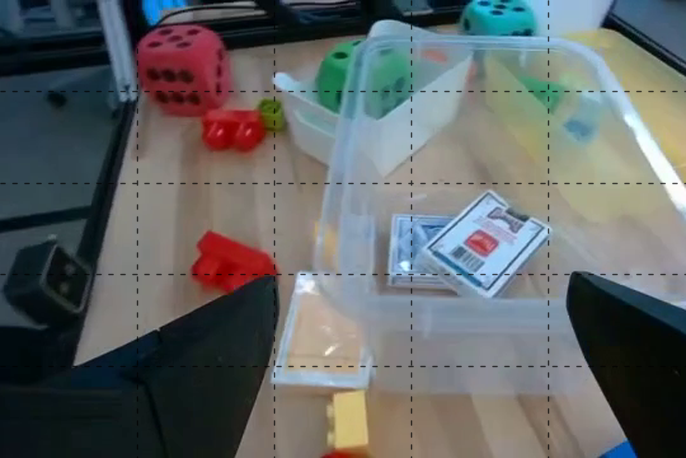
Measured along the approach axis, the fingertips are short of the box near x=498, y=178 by 33.5 cm.
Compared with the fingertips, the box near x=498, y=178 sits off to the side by 9.8 cm right.
